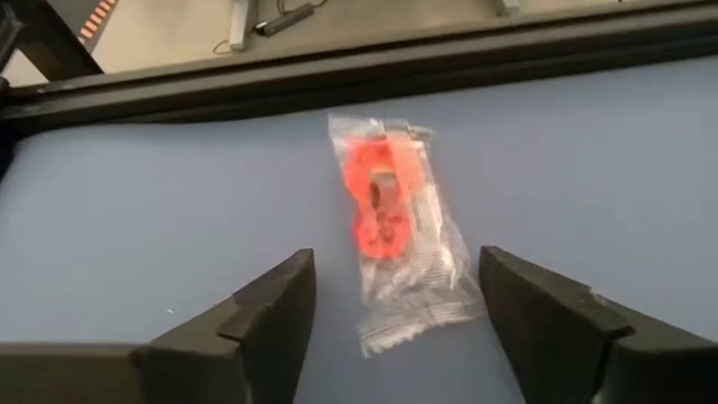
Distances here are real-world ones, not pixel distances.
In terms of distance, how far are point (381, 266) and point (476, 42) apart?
4.47 inches

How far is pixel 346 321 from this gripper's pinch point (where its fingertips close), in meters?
0.02

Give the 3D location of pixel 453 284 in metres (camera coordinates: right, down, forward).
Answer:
(0.029, 0.025, 0.113)

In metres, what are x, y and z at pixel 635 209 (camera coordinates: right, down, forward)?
(0.096, 0.001, 0.127)

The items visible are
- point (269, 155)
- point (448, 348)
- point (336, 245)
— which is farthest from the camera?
point (269, 155)

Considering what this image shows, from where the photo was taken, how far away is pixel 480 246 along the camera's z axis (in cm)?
12.2

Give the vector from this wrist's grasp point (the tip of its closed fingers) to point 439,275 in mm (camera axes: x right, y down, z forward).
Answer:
(14, 3, 5)

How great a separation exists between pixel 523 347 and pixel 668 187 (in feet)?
0.32

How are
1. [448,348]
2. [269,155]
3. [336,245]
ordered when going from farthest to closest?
1. [269,155]
2. [336,245]
3. [448,348]

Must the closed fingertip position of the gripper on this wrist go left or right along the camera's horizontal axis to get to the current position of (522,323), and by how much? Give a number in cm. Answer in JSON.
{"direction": "right", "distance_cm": 2.6}

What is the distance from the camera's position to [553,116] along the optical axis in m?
0.15

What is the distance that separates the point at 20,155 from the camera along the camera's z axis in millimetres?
156

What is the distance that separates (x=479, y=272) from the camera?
0.361 ft

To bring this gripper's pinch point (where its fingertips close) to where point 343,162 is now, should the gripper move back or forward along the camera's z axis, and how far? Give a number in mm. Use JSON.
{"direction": "forward", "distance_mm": 33}

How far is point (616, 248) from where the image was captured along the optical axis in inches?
4.68

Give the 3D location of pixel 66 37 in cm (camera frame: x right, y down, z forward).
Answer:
(-15.6, -8.9, 19.1)

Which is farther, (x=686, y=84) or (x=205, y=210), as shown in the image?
(x=686, y=84)

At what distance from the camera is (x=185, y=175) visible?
0.15 metres

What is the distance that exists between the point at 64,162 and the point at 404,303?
0.502ft

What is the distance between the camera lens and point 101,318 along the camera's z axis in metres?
0.11

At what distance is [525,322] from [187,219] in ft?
0.38

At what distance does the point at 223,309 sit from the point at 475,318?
7.4 cm

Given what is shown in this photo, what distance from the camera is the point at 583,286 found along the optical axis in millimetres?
75

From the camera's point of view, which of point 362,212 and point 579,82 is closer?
point 362,212

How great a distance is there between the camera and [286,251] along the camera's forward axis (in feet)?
0.41

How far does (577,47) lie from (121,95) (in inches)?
7.99

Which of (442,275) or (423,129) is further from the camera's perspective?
(423,129)
